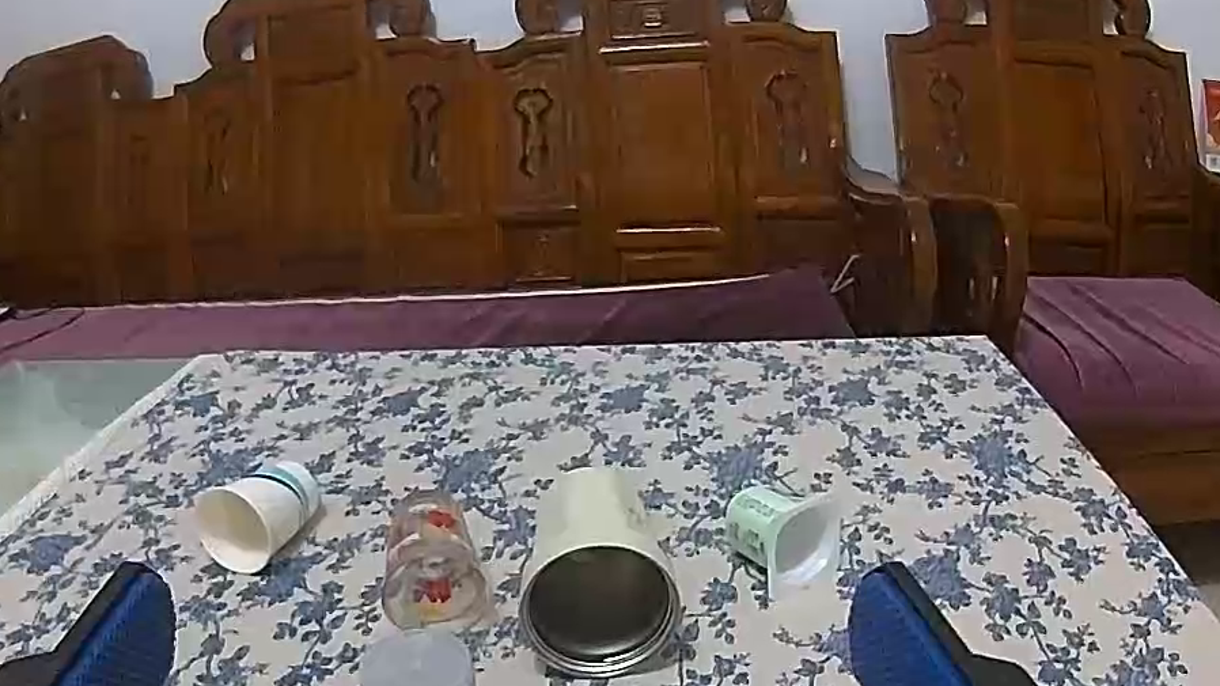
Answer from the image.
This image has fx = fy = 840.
Width-wise, the white paper cup at pixel (253,510) comes in at 6.5 cm.
A straight line from the armchair at pixel (1170,363) to the small green cup at pixel (783,534) would be 85.6 cm long.
The camera's distance to the white paper cup at pixel (253,510) comes out to 57.6 cm.
